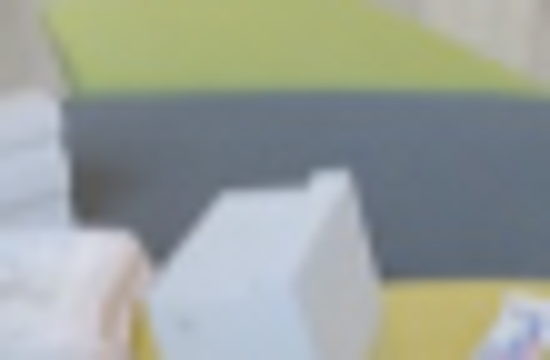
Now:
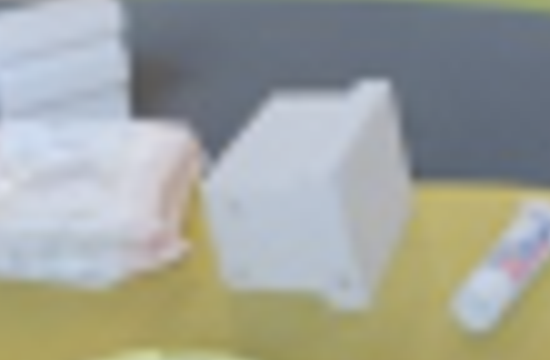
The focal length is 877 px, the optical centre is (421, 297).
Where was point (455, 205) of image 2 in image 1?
[430, 306]
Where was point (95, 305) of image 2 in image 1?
out of view
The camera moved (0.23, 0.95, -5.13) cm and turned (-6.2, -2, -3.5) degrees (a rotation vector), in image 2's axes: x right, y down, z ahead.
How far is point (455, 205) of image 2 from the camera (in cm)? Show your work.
Match in image 1: (430, 306)
Lens distortion: small
Without the rotation = (430, 306) rotated by (6.2, 2, 3.5) degrees = (463, 212)
Disparity in x = 463 - 455 = 8 px, too small to triangulate
Depth ≈ 51.9 cm
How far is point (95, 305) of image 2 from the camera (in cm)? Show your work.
Match in image 1: out of view, so can't triangulate
Depth ≈ 43.5 cm
